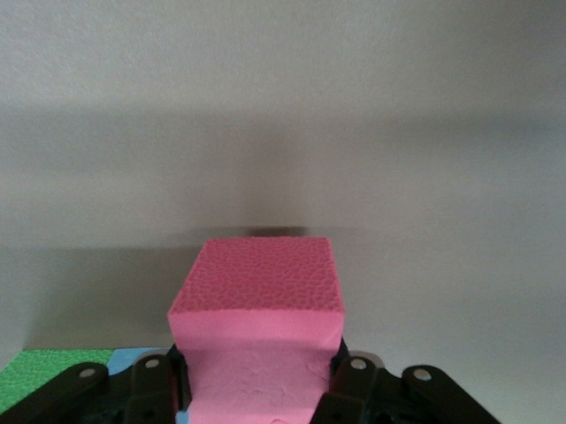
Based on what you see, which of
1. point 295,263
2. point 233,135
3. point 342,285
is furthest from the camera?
point 342,285

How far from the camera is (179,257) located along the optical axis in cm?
19.5

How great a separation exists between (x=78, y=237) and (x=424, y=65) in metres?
0.201

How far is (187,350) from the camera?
122 millimetres

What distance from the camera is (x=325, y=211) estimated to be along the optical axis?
0.187 metres

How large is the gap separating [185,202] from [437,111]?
5.42 inches

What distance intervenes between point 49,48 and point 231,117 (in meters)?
0.087

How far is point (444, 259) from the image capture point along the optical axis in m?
0.201

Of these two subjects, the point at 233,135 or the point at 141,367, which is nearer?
the point at 141,367

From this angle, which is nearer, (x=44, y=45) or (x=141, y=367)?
(x=141, y=367)

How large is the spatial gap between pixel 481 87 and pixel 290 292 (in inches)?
5.39

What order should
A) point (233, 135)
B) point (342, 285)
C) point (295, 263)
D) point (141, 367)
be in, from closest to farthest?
point (141, 367) → point (295, 263) → point (233, 135) → point (342, 285)

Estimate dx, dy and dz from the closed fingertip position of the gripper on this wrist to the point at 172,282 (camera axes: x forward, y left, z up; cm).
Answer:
(3.7, 5.6, 2.3)

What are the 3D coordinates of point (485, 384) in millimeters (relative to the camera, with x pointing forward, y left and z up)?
(239, -141, -119)

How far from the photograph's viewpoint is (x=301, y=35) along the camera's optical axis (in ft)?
0.511

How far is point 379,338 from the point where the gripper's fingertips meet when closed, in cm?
9.2

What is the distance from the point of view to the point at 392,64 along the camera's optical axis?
161mm

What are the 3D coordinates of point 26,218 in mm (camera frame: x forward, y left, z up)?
(184, 140, -2)

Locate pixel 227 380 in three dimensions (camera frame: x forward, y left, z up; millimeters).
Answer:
(126, 21, -61)

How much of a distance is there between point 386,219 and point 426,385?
102 mm

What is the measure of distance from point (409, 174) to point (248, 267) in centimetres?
9.9

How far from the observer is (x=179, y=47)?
15.6 cm

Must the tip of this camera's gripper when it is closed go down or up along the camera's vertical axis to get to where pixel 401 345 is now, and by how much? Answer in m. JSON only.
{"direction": "down", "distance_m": 0.023}

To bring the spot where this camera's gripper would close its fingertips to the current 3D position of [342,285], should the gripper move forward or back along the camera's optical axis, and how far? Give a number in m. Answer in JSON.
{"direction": "forward", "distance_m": 0.041}

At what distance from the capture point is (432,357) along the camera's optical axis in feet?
0.747

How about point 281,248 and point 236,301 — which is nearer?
point 236,301

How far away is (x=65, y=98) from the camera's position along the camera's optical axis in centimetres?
16.2
